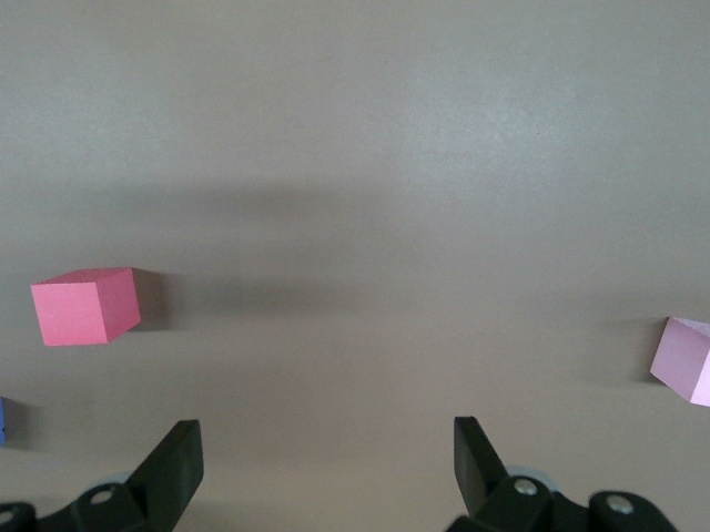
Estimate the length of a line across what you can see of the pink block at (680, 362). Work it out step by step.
Real size ≈ 7.1 cm
Edges: (680, 318), (680, 395)
Size in the image = 395 - 318 = 77 px
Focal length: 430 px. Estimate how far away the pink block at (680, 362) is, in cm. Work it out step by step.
Depth = focal length × real size / size in the image = 430 × 7.1 / 77 = 39.6 cm
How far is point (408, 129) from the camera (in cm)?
39.0
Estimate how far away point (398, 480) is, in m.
0.479
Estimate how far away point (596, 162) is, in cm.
39.0
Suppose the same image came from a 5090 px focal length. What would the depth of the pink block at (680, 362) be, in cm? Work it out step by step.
Depth = focal length × real size / size in the image = 5090 × 7.1 / 77 = 469.3 cm
